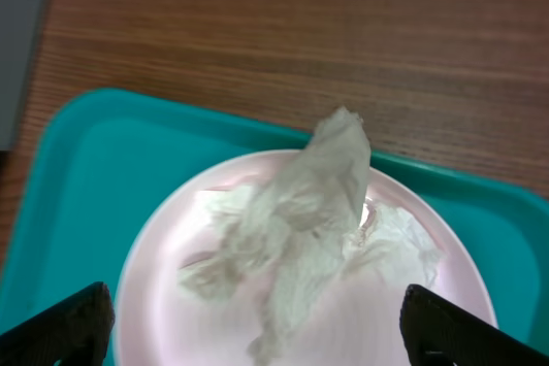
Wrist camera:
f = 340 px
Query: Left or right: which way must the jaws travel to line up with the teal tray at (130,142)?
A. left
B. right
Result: A. left
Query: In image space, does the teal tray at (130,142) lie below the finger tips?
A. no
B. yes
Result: A. no
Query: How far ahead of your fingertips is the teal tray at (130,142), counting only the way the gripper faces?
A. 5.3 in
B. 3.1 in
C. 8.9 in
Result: A. 5.3 in
